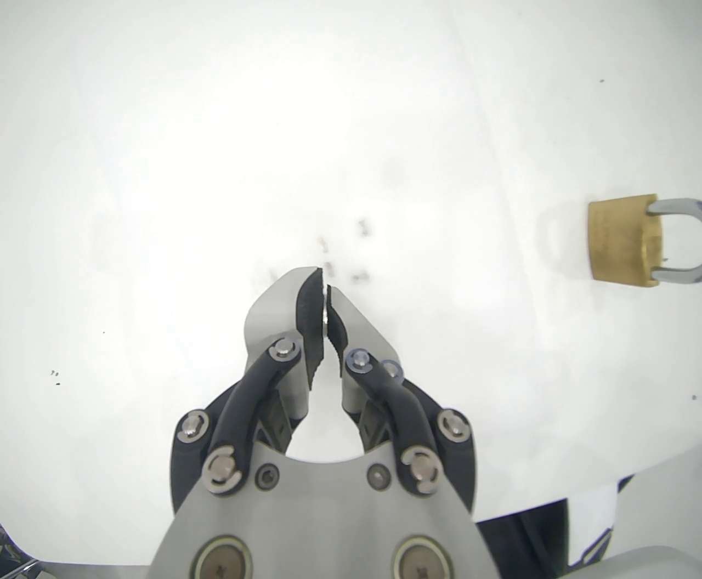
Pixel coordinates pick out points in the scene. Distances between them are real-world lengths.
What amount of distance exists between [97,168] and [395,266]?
185 millimetres

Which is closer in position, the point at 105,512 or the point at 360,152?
the point at 360,152

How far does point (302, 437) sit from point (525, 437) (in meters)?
0.15

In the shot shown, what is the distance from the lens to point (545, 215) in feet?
0.47

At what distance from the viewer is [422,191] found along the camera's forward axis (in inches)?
5.60

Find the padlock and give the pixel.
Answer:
[624,241]

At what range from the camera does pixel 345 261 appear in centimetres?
15.0

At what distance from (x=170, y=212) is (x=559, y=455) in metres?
0.30

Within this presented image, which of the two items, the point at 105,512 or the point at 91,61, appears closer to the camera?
the point at 91,61

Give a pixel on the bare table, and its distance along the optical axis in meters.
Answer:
(163, 137), 0.142 meters

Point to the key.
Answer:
[326, 311]

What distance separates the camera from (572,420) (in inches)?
6.41

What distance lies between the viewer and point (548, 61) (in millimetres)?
129

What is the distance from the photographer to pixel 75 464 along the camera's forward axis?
0.604 ft

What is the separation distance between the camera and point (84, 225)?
0.15 metres

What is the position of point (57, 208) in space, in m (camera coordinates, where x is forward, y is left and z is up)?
(0.151, 0.172, 0.053)

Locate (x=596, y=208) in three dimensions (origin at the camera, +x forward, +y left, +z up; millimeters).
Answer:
(135, -146, 47)

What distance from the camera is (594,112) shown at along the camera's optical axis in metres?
0.13

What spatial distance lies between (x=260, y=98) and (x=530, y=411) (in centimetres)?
24.7
